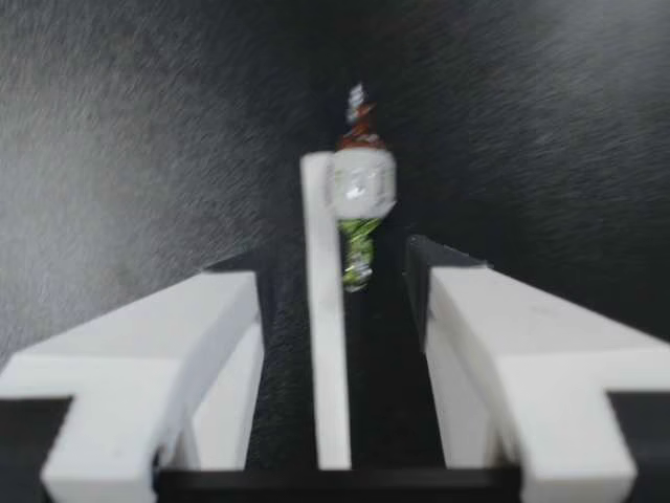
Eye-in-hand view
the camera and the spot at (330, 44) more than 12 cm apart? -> yes
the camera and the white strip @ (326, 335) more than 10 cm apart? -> yes
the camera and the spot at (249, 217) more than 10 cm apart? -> yes
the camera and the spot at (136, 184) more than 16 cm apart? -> yes
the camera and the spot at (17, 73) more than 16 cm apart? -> yes
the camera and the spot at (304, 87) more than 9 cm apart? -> yes
